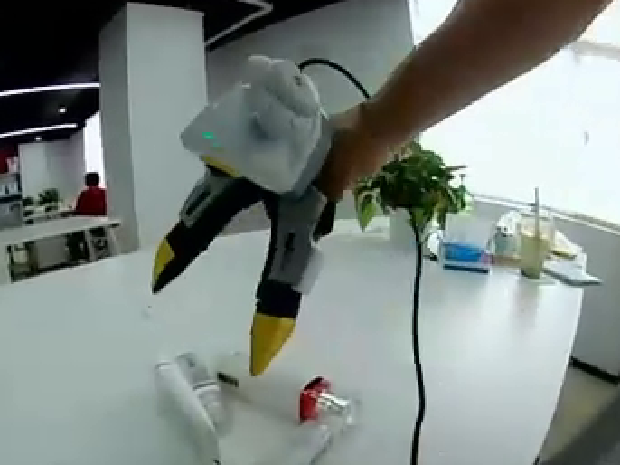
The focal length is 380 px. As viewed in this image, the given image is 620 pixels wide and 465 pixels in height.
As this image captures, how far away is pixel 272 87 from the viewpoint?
19.9 cm

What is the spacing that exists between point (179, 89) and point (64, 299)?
8.139 feet

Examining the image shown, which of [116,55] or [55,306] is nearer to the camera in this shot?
[55,306]

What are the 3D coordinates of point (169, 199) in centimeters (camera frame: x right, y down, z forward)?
(-105.9, -27.9, 280.0)

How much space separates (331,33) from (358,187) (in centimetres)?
219.7

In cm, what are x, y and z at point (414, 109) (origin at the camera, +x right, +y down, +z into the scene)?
(7.5, -8.8, 25.2)

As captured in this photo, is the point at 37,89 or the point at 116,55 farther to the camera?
the point at 37,89

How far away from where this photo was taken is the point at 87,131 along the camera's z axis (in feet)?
16.592

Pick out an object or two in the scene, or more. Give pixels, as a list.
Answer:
- clear red-capped bottle (302, 453)

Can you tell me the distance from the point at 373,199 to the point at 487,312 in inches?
27.10

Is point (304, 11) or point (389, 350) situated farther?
point (304, 11)

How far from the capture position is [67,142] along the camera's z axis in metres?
5.306

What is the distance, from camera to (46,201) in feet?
14.168

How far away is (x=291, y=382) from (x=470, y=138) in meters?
2.467

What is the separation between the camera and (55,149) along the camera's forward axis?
515.2cm

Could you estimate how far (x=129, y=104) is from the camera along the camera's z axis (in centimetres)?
246.7

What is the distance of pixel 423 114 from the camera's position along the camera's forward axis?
0.253 m

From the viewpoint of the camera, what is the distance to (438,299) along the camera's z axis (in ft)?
2.326
